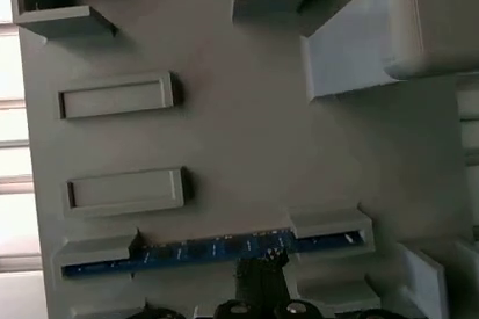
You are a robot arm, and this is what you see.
(1) How far should the jaws open to grab the slotted grey block at pixel x=153, y=189? [centimetres]
Solution: My estimate is 1.8 cm.
(2) What size is the slotted grey block at pixel x=153, y=189 along its longest edge? [centimetres]
Solution: Around 5.6 cm, longest side.
(3) Please report the distance between the lens and the slotted grey block at pixel x=153, y=189. [centimetres]
Solution: The camera is 21.9 cm from the slotted grey block at pixel x=153, y=189.
